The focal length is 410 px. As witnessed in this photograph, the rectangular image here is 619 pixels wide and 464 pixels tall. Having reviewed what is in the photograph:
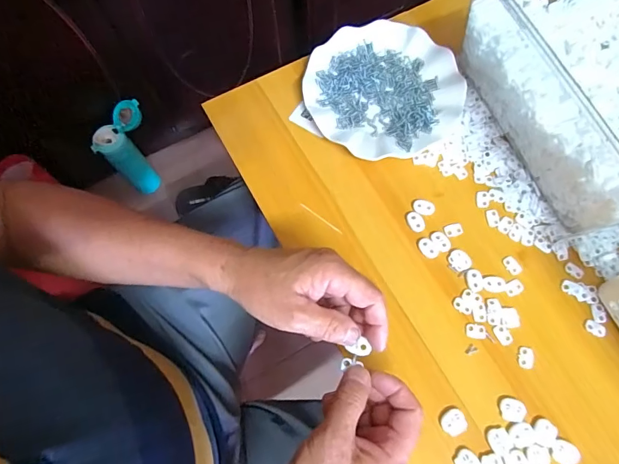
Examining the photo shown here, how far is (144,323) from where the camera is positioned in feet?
1.607

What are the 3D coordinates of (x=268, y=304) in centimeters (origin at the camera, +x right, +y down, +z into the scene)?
(-3.0, 5.4, 31.1)

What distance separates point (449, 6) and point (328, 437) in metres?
0.540

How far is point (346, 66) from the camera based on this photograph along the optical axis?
49.6 cm

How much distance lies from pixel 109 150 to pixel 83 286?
414 mm

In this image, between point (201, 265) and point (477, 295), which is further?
point (477, 295)

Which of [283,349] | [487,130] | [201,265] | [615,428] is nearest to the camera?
[201,265]

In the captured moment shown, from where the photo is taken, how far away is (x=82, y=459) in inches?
9.74

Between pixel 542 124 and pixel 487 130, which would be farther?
pixel 487 130

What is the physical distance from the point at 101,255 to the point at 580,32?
1.869ft

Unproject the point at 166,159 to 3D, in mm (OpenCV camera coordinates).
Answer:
(-354, -179, 1022)

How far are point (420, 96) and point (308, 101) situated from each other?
0.135m

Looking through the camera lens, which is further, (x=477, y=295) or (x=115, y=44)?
(x=115, y=44)

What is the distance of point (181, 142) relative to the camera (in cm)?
102.2

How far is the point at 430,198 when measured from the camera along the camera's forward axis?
0.454m

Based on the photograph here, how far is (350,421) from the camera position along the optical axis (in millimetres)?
305

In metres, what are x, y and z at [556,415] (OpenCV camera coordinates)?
(0.228, 0.169, 0.382)

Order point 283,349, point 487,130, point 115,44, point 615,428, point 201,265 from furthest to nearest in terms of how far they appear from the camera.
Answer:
point 283,349, point 115,44, point 487,130, point 615,428, point 201,265

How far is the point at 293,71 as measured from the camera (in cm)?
50.5

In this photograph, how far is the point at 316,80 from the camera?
1.585 ft

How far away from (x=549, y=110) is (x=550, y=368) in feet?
0.824

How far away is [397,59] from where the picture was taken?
0.506 m

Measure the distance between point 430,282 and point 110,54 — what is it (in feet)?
2.302
